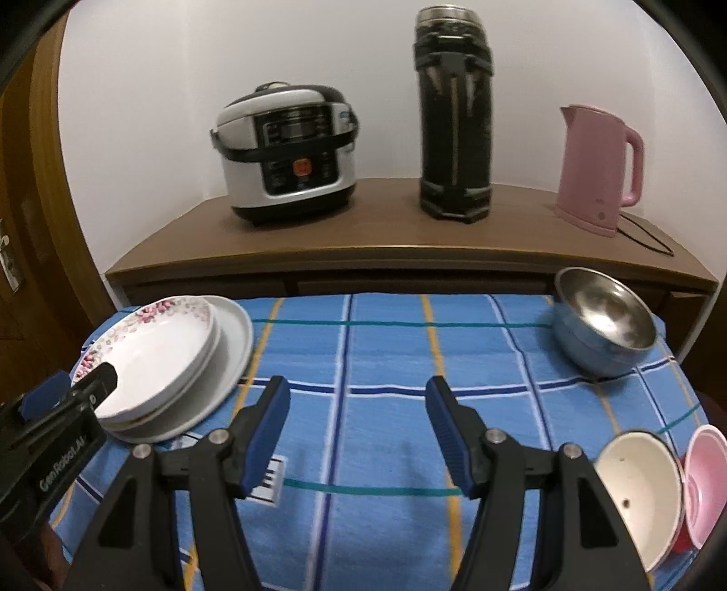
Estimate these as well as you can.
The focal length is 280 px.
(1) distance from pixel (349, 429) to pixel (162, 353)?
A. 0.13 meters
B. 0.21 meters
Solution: B
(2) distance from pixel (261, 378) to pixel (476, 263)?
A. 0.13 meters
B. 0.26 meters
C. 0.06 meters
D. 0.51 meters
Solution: B
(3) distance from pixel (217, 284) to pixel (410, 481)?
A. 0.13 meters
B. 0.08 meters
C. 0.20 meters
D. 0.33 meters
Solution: D
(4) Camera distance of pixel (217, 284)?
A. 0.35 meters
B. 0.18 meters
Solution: A
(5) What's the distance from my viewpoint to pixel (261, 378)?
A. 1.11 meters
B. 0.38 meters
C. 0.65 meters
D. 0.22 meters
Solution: D
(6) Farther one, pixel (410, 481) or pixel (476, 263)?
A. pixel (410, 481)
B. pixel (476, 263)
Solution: B
